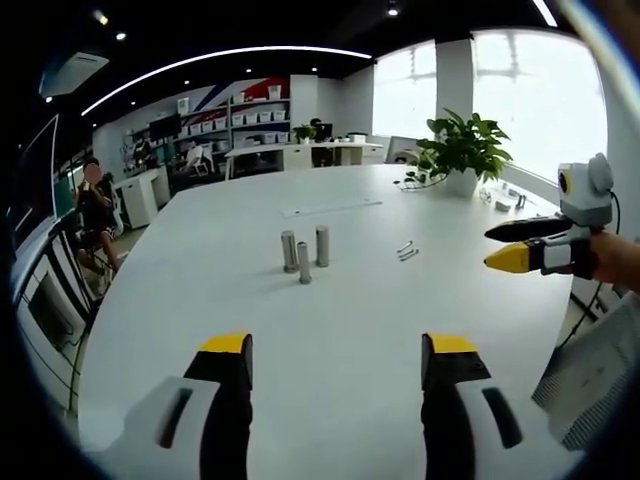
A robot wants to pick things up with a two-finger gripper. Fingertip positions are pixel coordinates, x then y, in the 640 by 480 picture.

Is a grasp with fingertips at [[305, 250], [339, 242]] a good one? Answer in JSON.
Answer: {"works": true}

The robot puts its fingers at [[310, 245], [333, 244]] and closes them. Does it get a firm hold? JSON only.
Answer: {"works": true}

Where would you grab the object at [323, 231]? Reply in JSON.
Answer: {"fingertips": [[309, 245], [334, 245]]}

